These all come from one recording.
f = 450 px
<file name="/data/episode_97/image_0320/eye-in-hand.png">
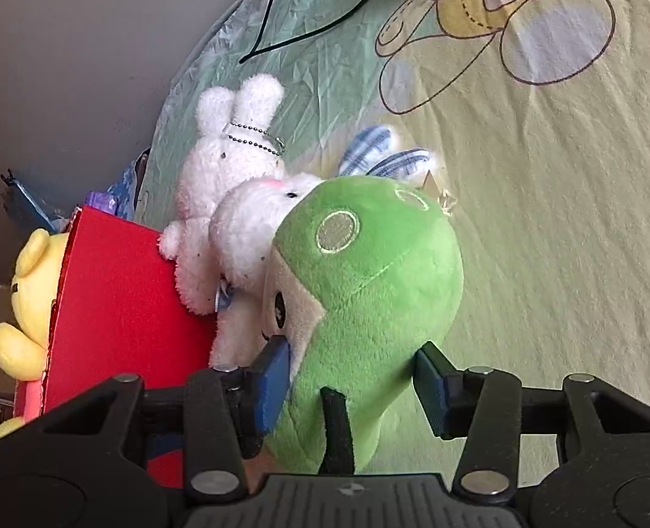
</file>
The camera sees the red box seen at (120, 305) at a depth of 28.6 cm.
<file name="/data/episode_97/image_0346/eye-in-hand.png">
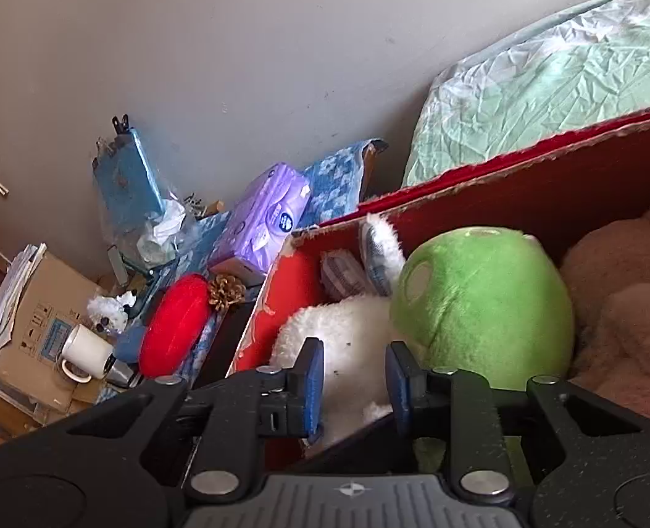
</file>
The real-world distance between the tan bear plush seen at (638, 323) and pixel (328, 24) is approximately 57.9 cm.
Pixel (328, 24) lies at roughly 57.2 cm from the camera.
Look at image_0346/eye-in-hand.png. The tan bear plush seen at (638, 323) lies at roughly 11.7 cm from the camera.
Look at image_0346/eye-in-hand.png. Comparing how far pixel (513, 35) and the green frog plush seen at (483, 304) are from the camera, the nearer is the green frog plush seen at (483, 304).
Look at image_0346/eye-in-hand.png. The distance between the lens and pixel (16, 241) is 169.1 cm.
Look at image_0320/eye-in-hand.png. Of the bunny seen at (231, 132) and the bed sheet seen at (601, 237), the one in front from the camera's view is the bed sheet.
